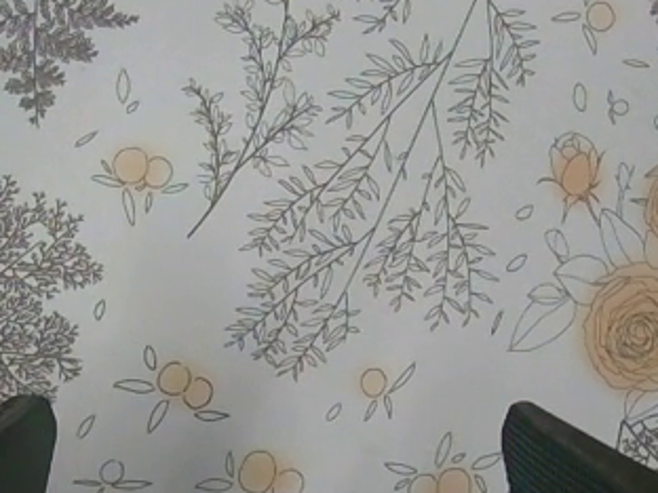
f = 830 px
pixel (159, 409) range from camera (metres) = 0.229
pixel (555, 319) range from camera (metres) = 0.259
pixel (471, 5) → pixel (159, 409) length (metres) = 0.150
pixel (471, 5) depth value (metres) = 0.254
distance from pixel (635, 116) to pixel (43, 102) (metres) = 0.178
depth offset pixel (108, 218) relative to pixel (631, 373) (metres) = -0.037
